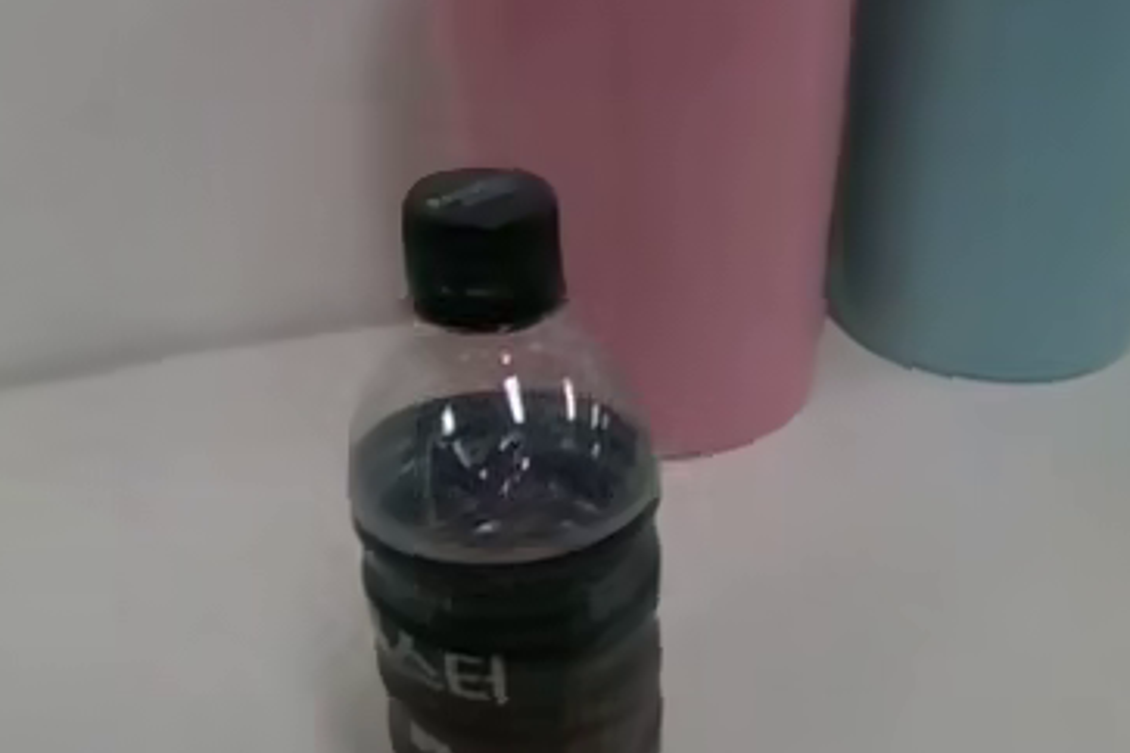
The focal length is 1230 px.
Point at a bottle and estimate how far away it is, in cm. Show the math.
Position in the image: (505, 514)
Edges: (359, 538), (655, 538)
Size in the image = 655 - 359 = 296 px
Physical size ≈ 6.3 cm
Distance = focal length × physical size / size in the image = 1230 × 6.3 / 296 = 26.2 cm
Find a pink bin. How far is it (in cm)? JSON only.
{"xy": [677, 23], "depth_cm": 38.6}
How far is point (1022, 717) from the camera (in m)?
0.366
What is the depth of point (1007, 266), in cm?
50.4
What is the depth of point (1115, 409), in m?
0.522
